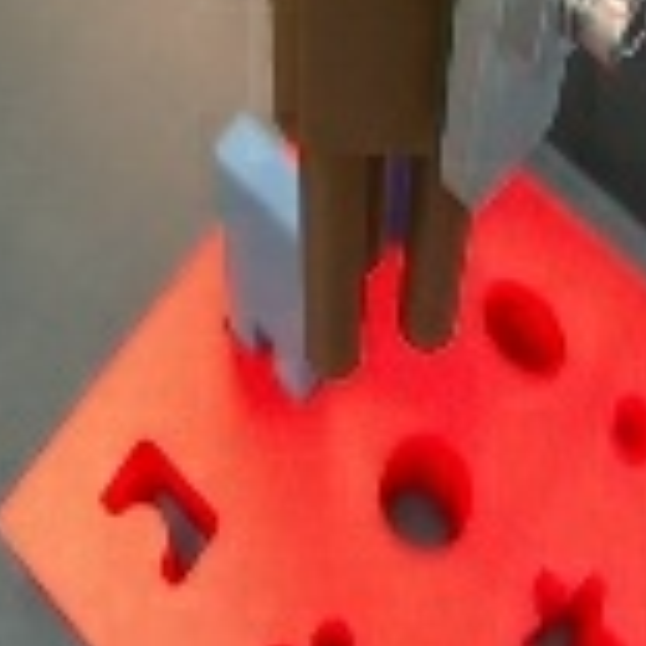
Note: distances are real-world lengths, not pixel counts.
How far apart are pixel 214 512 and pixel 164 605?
3.2 cm

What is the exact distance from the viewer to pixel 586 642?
37.9 cm

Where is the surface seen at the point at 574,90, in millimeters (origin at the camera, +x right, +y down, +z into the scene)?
(124, -86, 471)

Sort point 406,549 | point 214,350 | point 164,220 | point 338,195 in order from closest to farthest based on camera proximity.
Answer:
1. point 338,195
2. point 406,549
3. point 214,350
4. point 164,220

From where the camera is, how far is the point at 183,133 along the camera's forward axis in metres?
0.491

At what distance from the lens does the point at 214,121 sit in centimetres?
49.4

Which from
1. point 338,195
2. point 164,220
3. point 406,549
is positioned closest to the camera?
point 338,195

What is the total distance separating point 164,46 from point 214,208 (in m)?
0.080

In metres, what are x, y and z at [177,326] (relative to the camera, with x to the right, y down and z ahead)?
(-0.060, 0.000, 0.403)

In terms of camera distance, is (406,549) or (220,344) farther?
(220,344)

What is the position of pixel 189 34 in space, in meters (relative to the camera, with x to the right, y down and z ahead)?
(-0.071, -0.116, 0.511)

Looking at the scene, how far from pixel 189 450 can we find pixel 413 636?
0.331 feet

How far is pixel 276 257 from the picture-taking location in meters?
0.327

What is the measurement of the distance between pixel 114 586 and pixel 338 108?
0.257 metres

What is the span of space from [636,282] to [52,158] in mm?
284

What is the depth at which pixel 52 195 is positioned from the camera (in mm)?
478

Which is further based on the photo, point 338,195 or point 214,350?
point 214,350

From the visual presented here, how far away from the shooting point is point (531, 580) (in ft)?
1.225

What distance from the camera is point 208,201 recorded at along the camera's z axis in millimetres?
479

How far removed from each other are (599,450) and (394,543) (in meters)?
0.088

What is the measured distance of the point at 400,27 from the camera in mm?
134

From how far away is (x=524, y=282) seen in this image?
413mm
